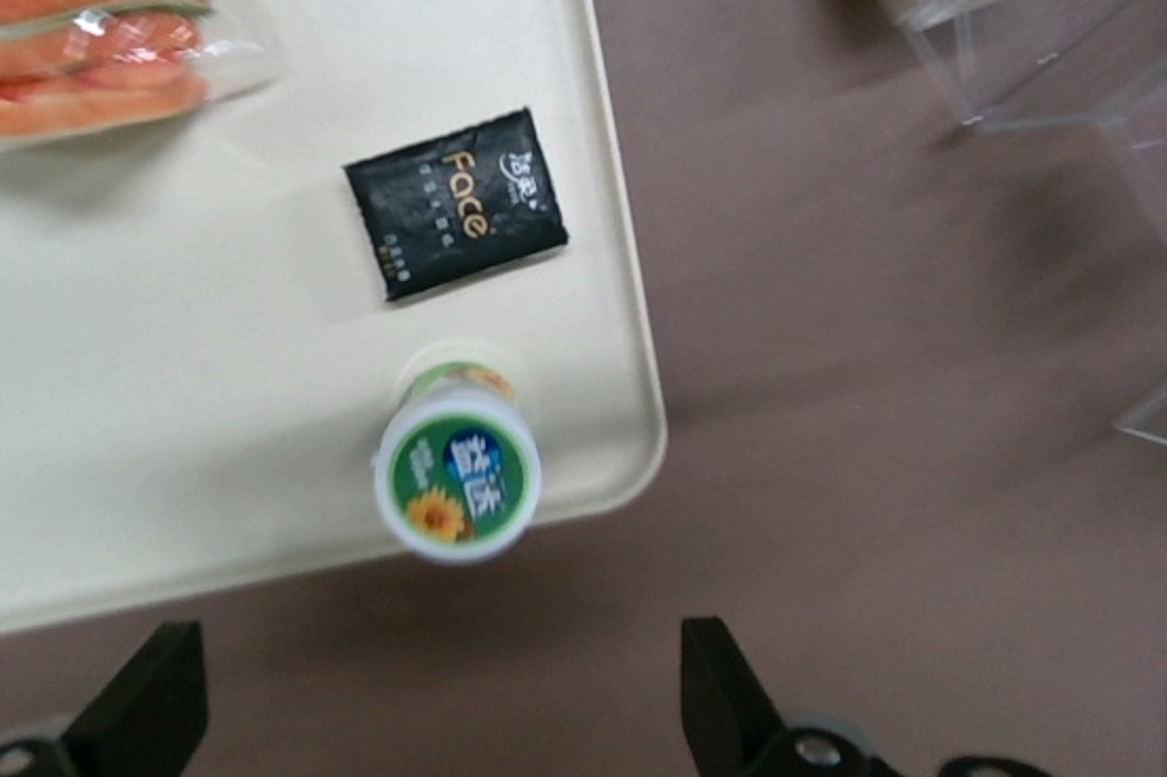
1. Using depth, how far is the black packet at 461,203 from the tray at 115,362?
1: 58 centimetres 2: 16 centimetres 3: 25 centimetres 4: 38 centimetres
2
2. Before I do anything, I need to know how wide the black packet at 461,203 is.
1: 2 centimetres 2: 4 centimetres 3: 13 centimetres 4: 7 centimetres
4
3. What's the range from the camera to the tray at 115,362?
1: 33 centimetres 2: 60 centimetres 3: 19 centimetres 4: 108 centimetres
1
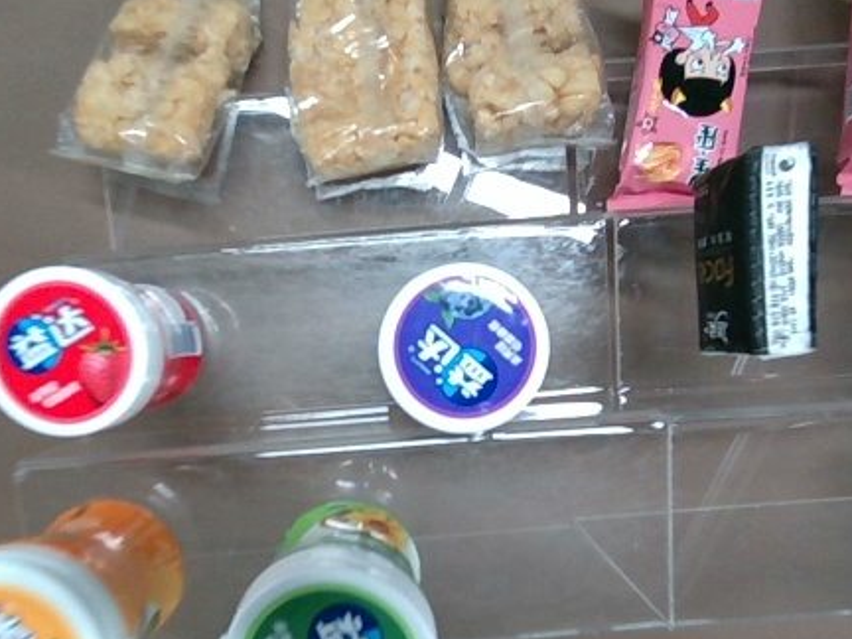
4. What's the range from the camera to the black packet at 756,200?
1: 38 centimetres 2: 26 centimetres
2
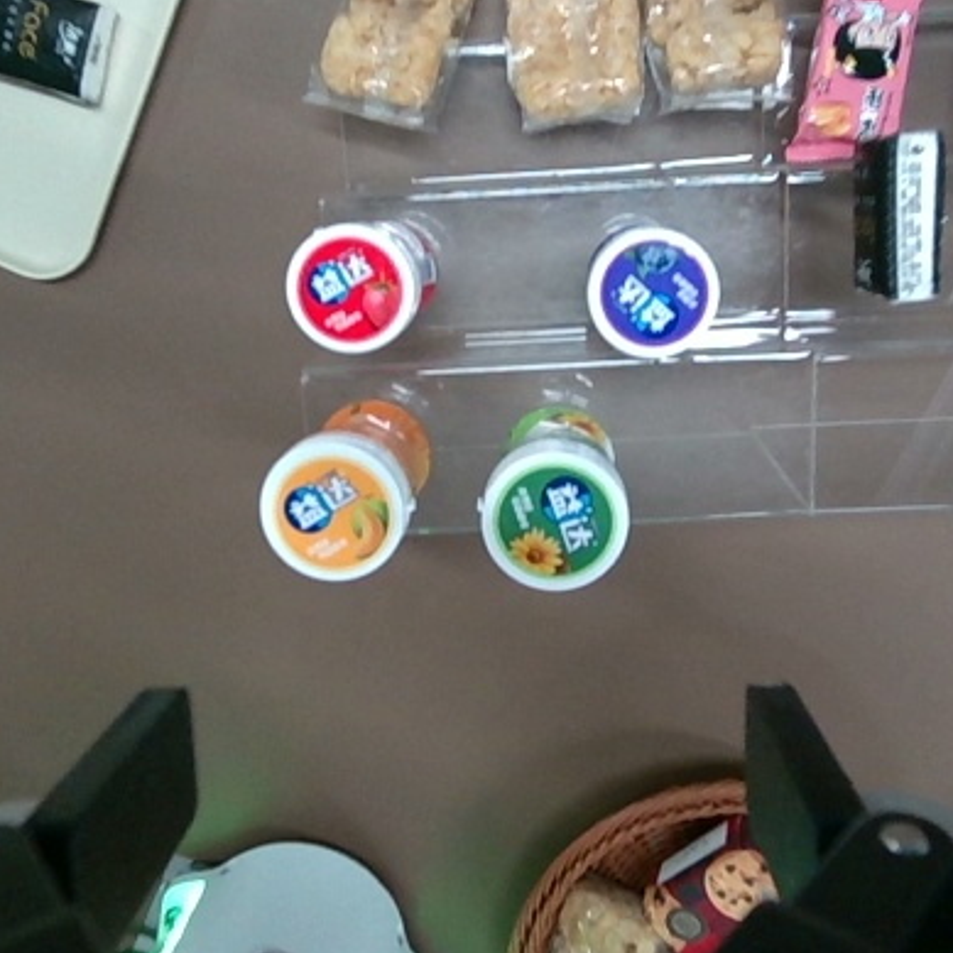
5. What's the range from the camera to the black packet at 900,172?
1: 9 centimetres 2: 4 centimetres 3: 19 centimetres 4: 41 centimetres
4
